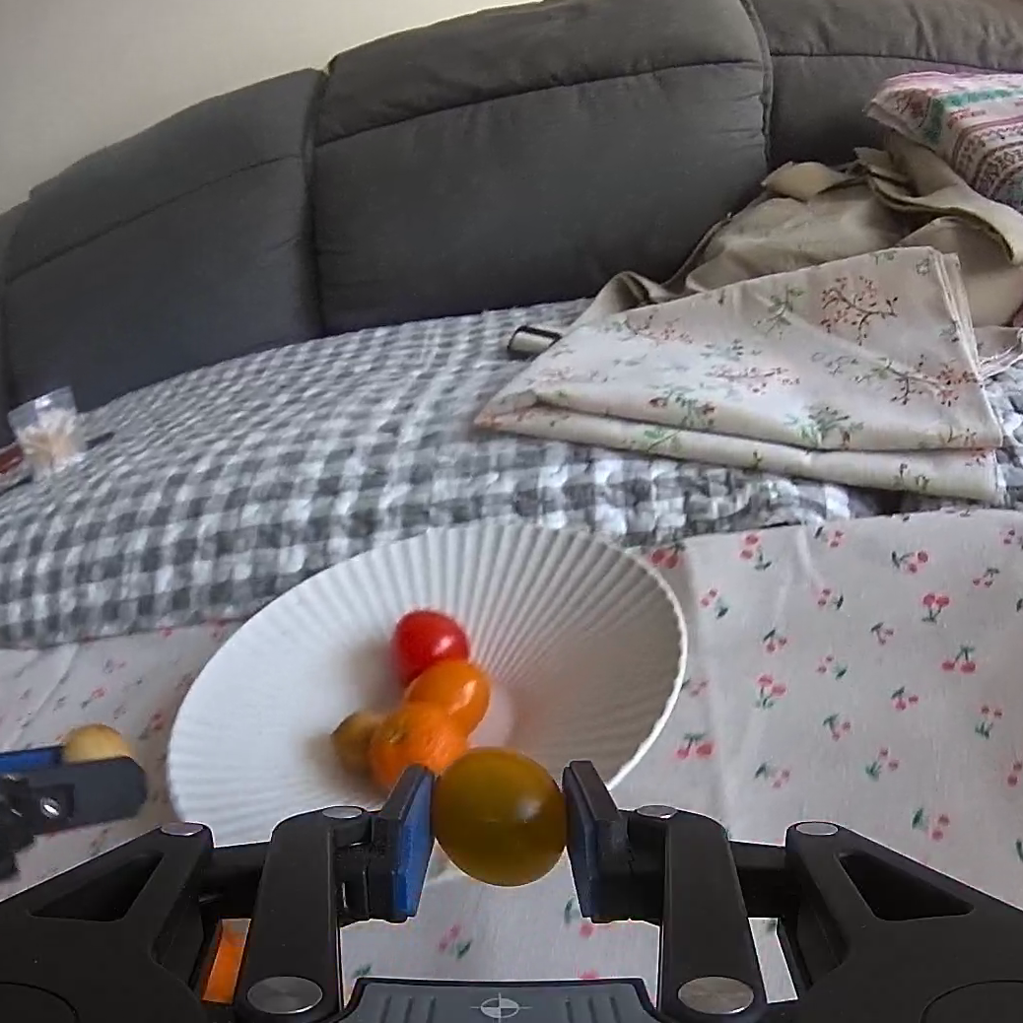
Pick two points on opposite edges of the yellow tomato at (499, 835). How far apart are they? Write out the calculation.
Real span ≈ 2.6 cm
Edge pixels: (499, 748), (499, 885)
Apparent span = 885 - 748 = 137 px
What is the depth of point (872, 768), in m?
0.243
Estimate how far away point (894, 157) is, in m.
0.545
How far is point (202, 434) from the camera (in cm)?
58.3
